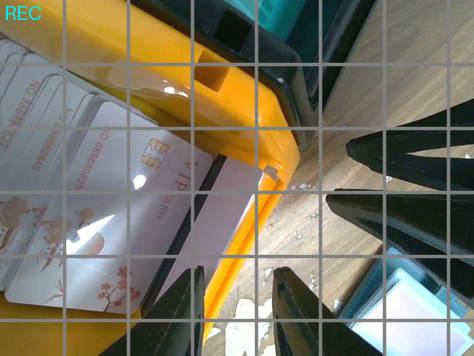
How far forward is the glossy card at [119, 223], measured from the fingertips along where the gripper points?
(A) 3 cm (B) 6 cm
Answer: A
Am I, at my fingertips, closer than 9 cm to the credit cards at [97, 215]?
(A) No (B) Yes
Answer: B
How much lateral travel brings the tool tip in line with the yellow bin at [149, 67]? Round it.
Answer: Left by 2 cm
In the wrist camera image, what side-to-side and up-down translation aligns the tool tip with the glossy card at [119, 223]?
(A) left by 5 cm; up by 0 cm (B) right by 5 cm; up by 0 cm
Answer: A
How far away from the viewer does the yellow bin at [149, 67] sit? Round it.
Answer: 6 cm
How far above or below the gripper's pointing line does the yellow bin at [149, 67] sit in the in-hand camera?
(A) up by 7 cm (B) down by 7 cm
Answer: A
